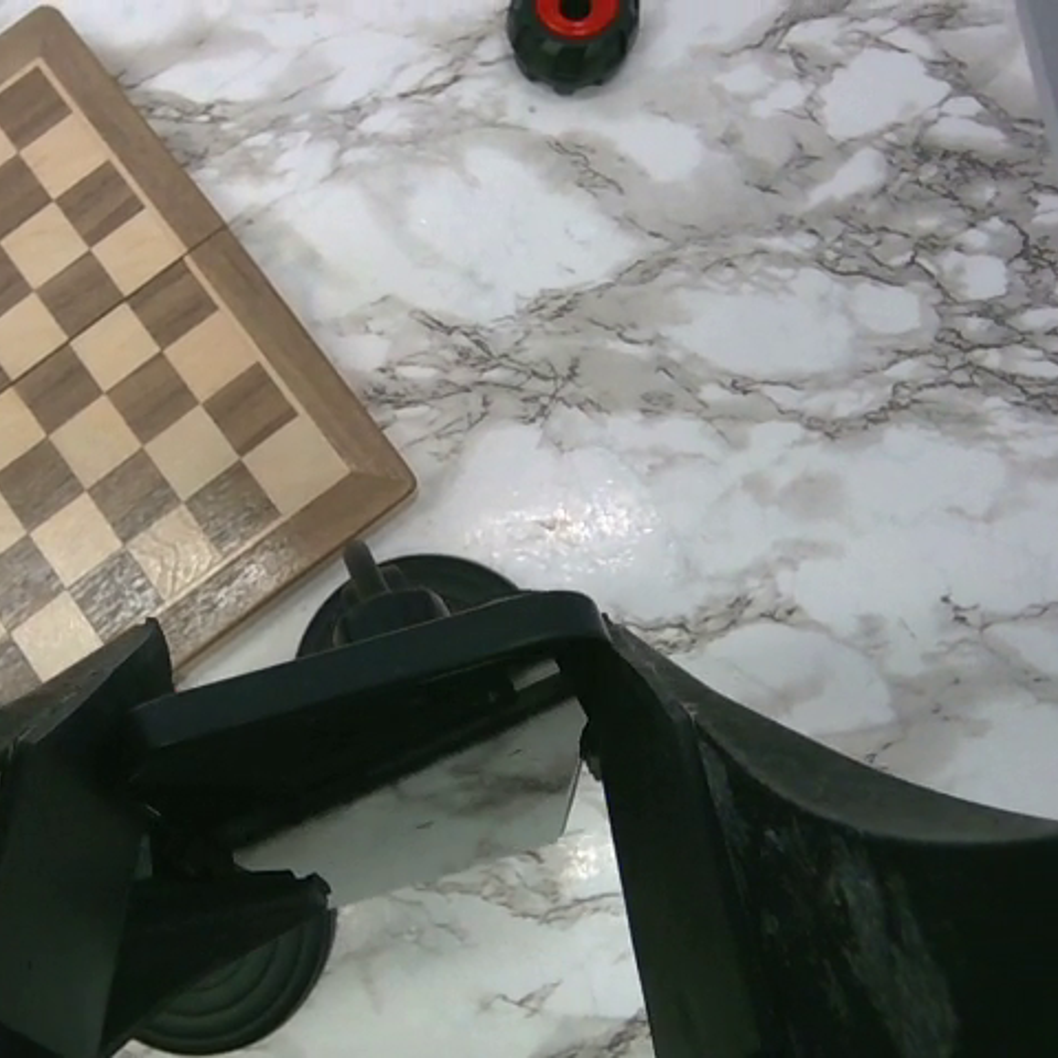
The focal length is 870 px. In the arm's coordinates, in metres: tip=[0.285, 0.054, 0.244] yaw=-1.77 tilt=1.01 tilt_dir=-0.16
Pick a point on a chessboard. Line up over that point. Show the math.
Chessboard: pixel (23, 417)
Going straight down, the gripper lands at: (378, 648)
Gap right in the picture ≈ -0.176 m
Gap up in the picture ≈ 0.103 m
Picture right, in the arm's axes = (cos(yaw), sin(yaw)) = (cos(-1.77), sin(-1.77)) = (-0.198, -0.980)
Picture up, in the arm's axes = (-sin(yaw), cos(yaw)) = (0.980, -0.198)
Move = gap right × picture right + gap up × picture up = -0.176 × (-0.198, -0.980) + 0.103 × (0.980, -0.198) = (0.136, 0.152) m
New position = tip + move = (0.285, 0.054) + (0.136, 0.152) = (0.421, 0.206) m
Length of the move = √(0.136² + 0.152²) = 0.204 m
Lined up already (within 0.02 m)? 0.204 ≥ 0.02, so no
